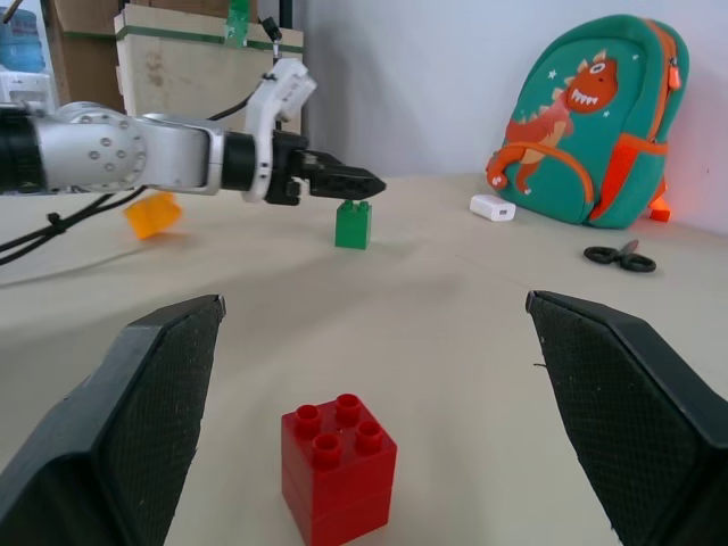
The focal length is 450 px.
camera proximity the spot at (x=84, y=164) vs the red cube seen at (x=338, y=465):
the red cube seen at (x=338, y=465)
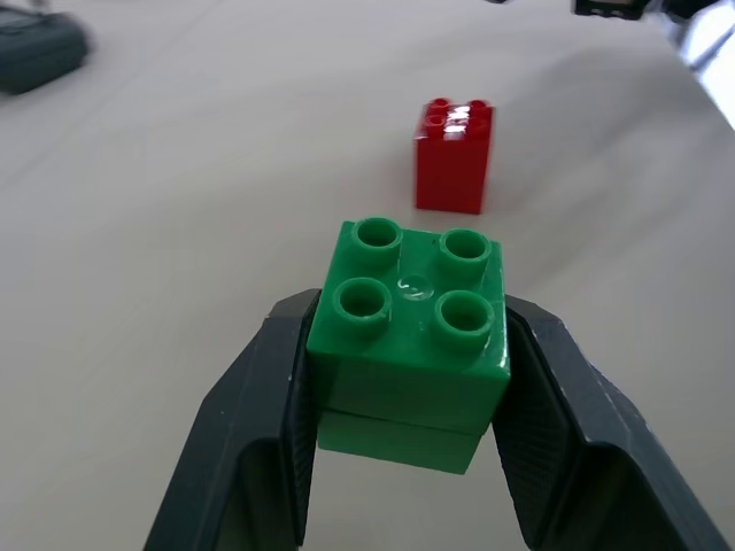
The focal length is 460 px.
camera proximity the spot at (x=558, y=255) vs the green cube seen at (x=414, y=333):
the green cube seen at (x=414, y=333)
